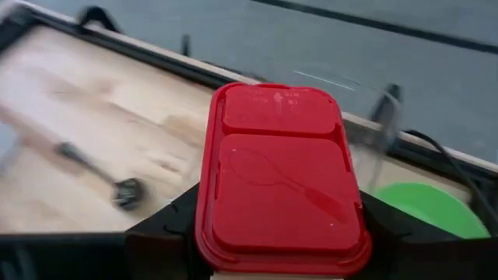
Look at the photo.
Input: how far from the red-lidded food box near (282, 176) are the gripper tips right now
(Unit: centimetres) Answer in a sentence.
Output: The red-lidded food box near (282, 176) lies roughly 3.9 centimetres from the fingertips.
